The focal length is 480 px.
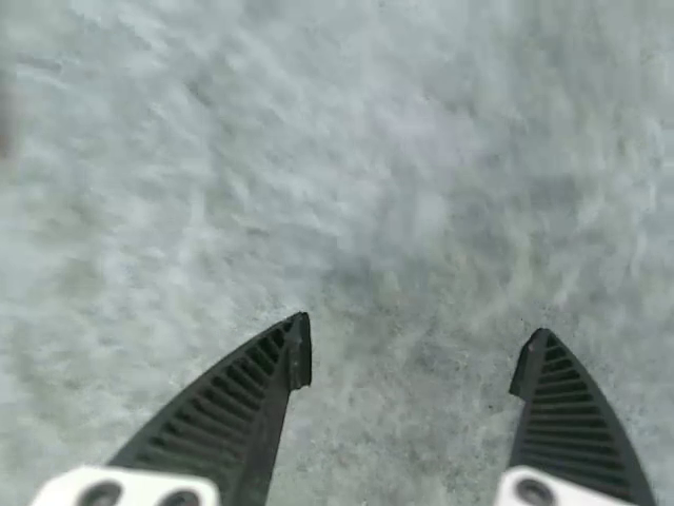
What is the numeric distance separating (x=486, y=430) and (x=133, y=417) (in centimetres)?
11.8

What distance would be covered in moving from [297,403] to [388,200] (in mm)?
73

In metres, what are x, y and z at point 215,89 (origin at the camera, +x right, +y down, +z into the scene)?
(-0.036, -0.049, 0.146)

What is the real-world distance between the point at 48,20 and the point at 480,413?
18.5cm

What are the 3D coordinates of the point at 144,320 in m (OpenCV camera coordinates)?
(-0.060, 0.023, 0.152)

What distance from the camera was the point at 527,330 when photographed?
16.4 centimetres

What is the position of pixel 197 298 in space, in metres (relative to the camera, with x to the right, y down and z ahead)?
(-0.043, 0.016, 0.153)

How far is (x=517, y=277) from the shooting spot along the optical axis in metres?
0.162

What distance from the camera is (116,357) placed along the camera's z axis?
0.152 m

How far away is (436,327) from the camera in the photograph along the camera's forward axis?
161mm

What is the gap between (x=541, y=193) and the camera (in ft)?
0.523

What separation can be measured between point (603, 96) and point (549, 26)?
29 mm

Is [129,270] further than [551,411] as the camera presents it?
Yes

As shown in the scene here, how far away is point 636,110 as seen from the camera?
0.160 m

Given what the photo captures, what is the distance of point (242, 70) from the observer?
146 millimetres

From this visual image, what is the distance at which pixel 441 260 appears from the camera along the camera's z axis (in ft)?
0.520

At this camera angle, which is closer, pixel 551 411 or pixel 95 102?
pixel 551 411

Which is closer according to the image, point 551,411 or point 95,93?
point 551,411

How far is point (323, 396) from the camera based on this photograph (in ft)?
0.522

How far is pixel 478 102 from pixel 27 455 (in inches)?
7.22

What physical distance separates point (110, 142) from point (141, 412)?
0.281 ft
